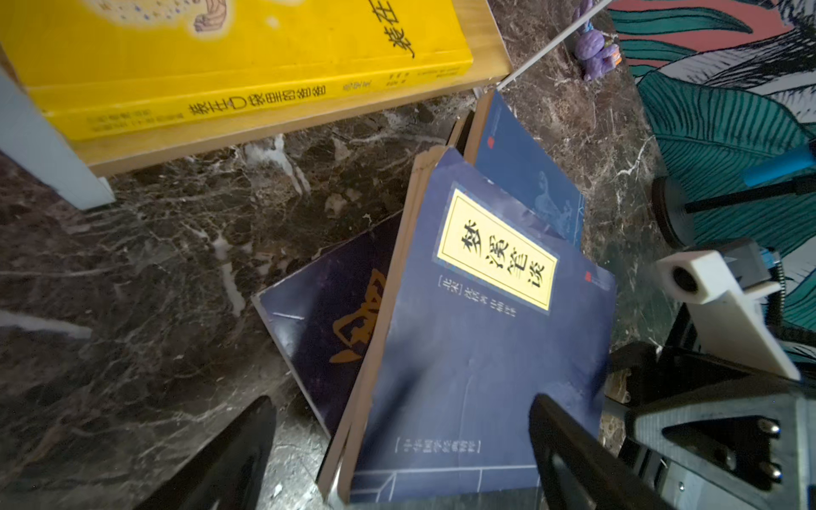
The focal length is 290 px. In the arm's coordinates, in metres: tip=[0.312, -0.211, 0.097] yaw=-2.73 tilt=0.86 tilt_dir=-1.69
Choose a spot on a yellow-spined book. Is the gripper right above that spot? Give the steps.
Yellow-spined book: at (120, 66)
Going straight down, the gripper lands at: (390, 404)
Error right in the image: about -0.094 m
Error up in the image: about 0.105 m
Image right, in the arm's axes = (cos(yaw), sin(yaw)) = (cos(-2.73), sin(-2.73)) = (-0.916, -0.400)
Image up, in the arm's axes = (-sin(yaw), cos(yaw)) = (0.400, -0.916)
Move = error right * image right + error up * image up = -0.094 * (-0.916, -0.400) + 0.105 * (0.400, -0.916) = (0.128, -0.059) m
Goal = tip + move = (0.312, -0.211) + (0.128, -0.059) = (0.440, -0.270) m
Distance to move = sqrt(0.128^2 + (-0.059)^2) = 0.141 m
Lined up (within 0.02 m)? 0.141 >= 0.02, so no
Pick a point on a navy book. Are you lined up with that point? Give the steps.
Navy book: at (500, 328)
Going straight down, the gripper lands at: (390, 404)
Error right in the image: about 0.062 m
Error up in the image: about 0.023 m
Image right, in the arm's axes = (cos(yaw), sin(yaw)) = (cos(-2.73), sin(-2.73)) = (-0.916, -0.400)
Image up, in the arm's axes = (-sin(yaw), cos(yaw)) = (0.400, -0.916)
Move = error right * image right + error up * image up = 0.062 * (-0.916, -0.400) + 0.023 * (0.400, -0.916) = (-0.048, -0.046) m
Goal = tip + move = (0.312, -0.211) + (-0.048, -0.046) = (0.264, -0.257) m
Distance to move = sqrt((-0.048)^2 + (-0.046)^2) = 0.066 m
Lined up (within 0.02 m)? 0.066 >= 0.02, so no
